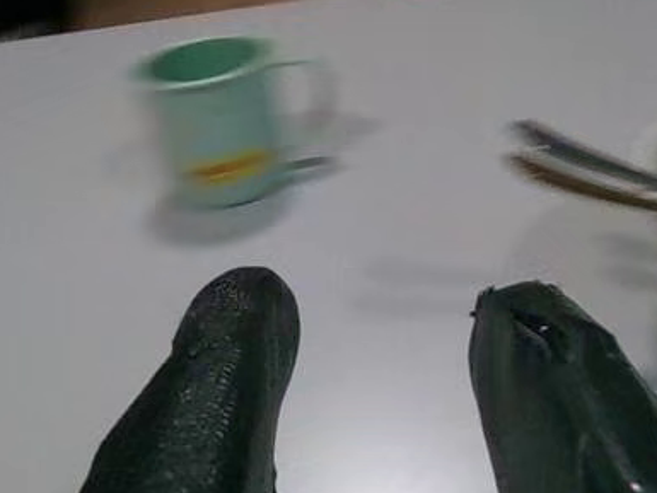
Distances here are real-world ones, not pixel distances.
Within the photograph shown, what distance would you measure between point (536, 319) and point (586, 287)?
0.249 m

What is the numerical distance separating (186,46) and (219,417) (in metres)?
0.355

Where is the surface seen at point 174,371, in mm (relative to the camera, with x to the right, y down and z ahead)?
(-15, 13, 70)

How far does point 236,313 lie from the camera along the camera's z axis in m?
0.079

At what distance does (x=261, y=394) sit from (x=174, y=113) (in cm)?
31.3

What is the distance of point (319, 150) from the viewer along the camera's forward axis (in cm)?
46.0

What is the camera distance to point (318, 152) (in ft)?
1.504

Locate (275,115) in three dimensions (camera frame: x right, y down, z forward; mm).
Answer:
(-30, -74, 392)

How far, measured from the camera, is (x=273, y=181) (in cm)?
41.7

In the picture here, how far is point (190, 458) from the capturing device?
6.1 centimetres

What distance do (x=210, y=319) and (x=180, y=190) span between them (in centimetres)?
34.9

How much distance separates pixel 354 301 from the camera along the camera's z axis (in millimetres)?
331

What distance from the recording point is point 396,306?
32.3 cm

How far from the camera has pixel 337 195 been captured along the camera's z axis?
41.3 cm

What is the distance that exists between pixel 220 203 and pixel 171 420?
349mm

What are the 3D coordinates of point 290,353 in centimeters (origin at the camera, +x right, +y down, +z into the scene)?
(-0.5, 1.4, 9.3)

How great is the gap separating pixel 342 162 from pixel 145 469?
0.391m

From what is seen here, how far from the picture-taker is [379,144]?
1.492 feet
